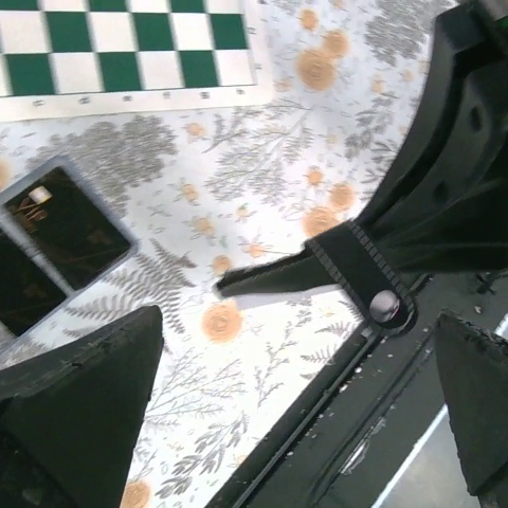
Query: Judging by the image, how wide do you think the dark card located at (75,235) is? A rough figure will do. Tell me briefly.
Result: A grasp on the dark card located at (75,235) requires a jaw opening of about 56mm.
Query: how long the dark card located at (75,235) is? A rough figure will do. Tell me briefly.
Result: The actual length of the dark card located at (75,235) is close to 87mm.
